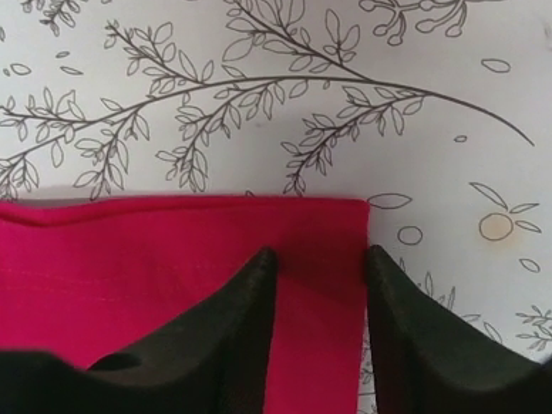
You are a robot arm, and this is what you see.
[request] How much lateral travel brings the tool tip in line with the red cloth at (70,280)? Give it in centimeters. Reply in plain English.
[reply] Laterally, the red cloth lies away from the gripper tips by 7.1 centimetres left.
